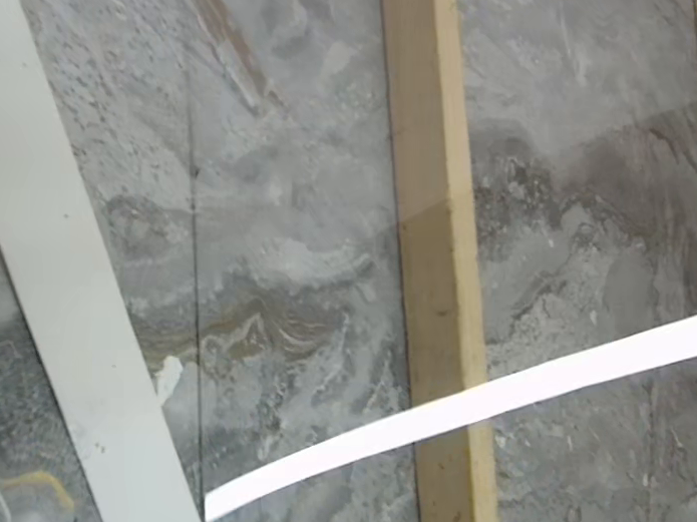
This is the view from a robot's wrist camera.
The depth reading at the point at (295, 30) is 21.5 centimeters.
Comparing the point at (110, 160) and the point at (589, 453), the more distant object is the point at (589, 453).
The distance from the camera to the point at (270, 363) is 19.5 centimeters.
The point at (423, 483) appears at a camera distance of 23.9 centimeters.
